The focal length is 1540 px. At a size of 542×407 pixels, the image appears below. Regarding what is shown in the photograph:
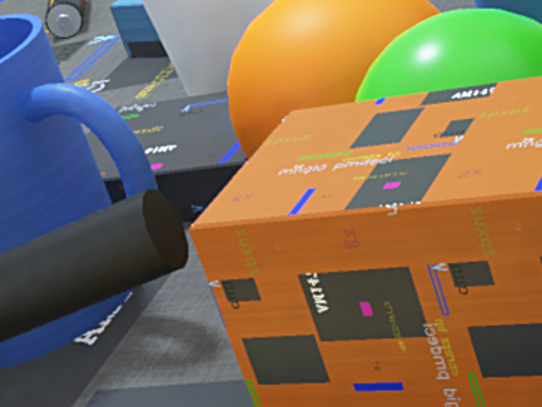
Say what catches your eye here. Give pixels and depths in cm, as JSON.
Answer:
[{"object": "box", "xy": [518, 278], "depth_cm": 33.6}, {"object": "battery", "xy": [66, 6], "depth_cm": 84.2}]

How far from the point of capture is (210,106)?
1.978 feet

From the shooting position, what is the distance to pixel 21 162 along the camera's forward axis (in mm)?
481

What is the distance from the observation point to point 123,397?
456 mm

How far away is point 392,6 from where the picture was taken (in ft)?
1.619

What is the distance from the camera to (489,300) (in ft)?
1.121

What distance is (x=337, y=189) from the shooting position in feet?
1.173

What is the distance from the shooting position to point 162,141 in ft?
1.912

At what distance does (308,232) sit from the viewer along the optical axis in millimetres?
352

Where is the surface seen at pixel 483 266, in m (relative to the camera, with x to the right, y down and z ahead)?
(0.046, 0.014, 0.338)
